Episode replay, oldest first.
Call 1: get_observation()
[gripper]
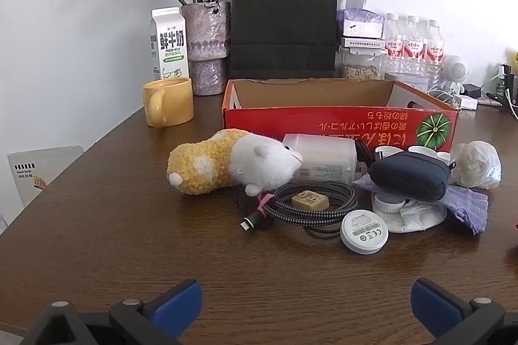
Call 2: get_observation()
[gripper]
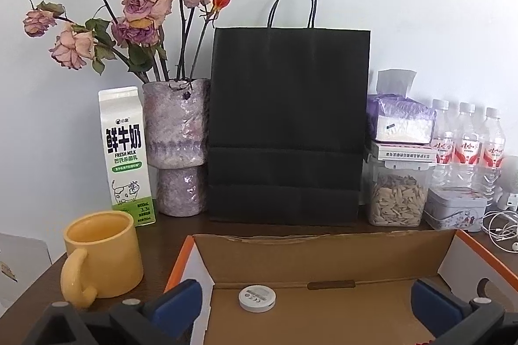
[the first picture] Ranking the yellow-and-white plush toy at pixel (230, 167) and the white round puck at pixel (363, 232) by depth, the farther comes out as the yellow-and-white plush toy.
